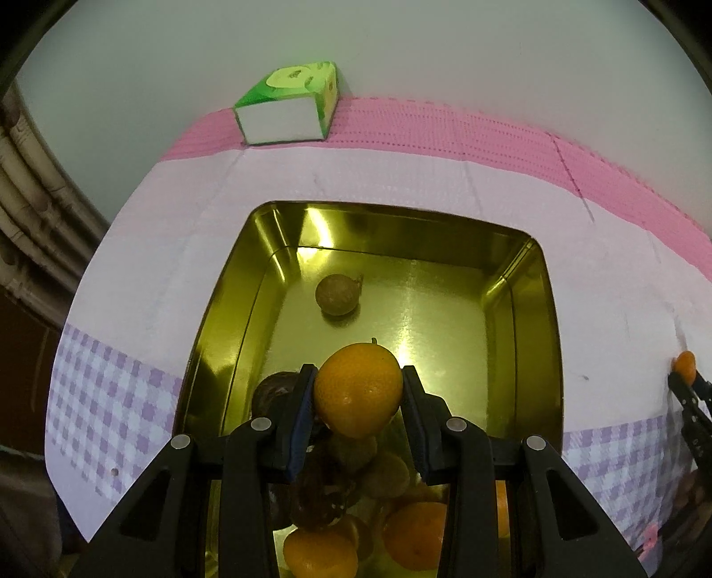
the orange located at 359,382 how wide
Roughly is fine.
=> 4 centimeters
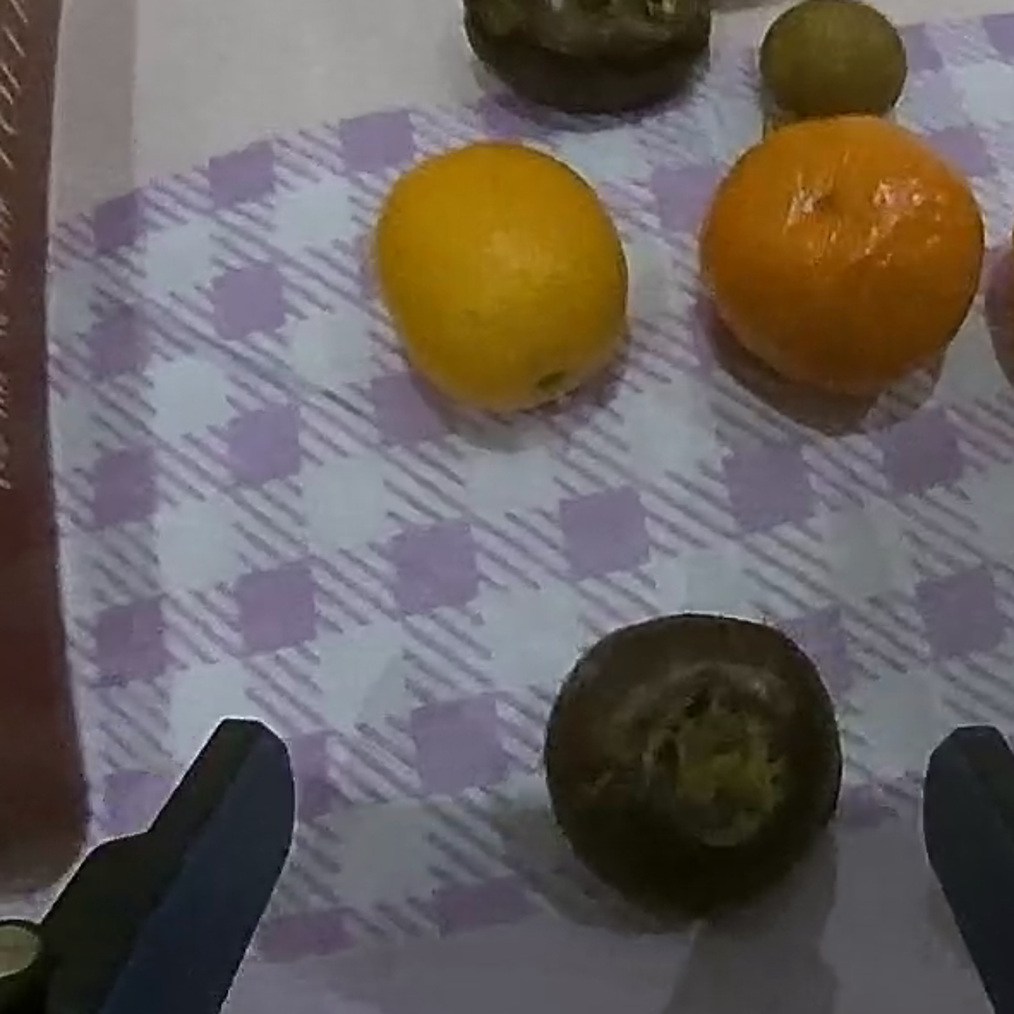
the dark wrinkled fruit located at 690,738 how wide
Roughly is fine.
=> 4 centimeters
